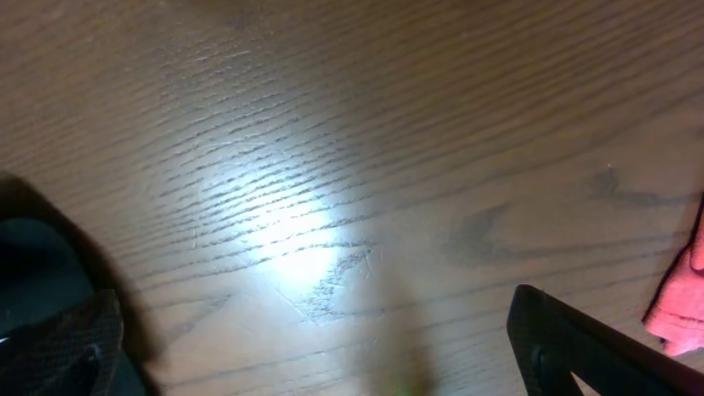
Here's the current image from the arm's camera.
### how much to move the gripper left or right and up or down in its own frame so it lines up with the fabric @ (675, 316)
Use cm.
Right 22.3 cm; down 10.7 cm.

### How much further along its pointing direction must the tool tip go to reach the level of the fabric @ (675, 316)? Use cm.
11.3 cm.

